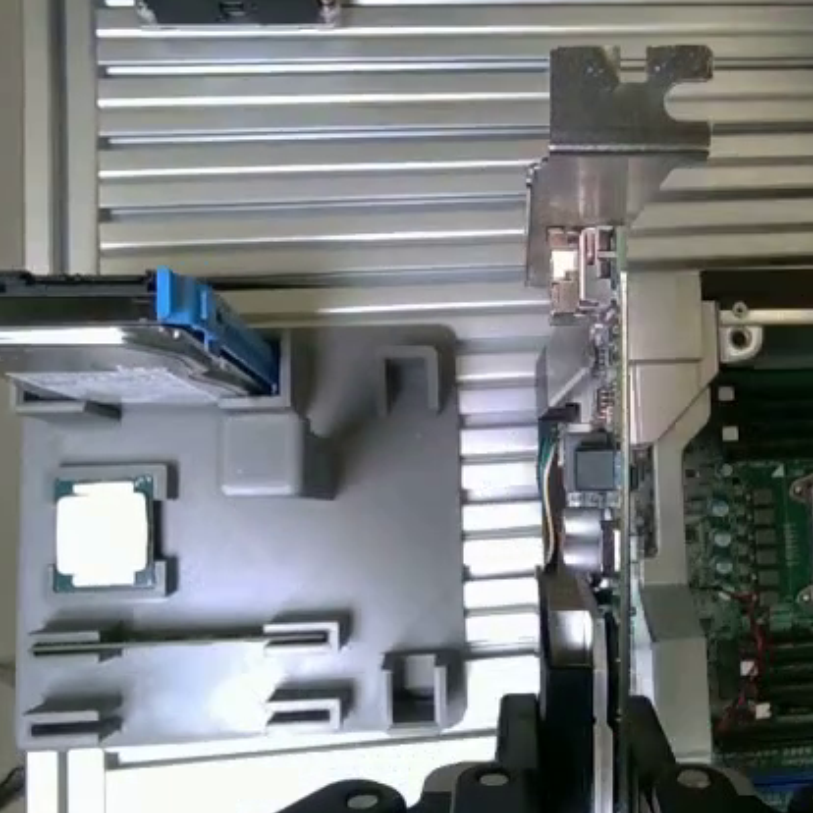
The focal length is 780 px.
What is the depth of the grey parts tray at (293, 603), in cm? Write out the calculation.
Real size: about 21.5 cm
Edges: (21, 545), (460, 528)
Size in pixels = sqrt((460 - 21)^2 + (545 - 528)^2) = 439 px
Distance = focal length * real size / size in pixels = 780 * 21.5 / 439 = 38.2 cm
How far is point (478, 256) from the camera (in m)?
0.42
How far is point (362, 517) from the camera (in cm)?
39.5
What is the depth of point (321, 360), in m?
0.40
